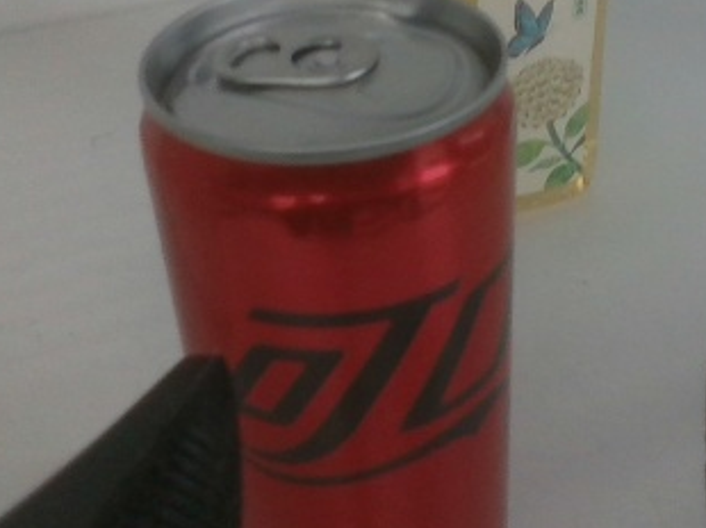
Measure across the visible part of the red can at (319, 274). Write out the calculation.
True span ≈ 5.4 cm
Edge pixels: (169, 274), (509, 274)
Span in the image = 509 − 169 = 340 px
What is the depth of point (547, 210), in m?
0.37
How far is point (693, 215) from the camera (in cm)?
36.6
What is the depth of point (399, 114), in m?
0.14
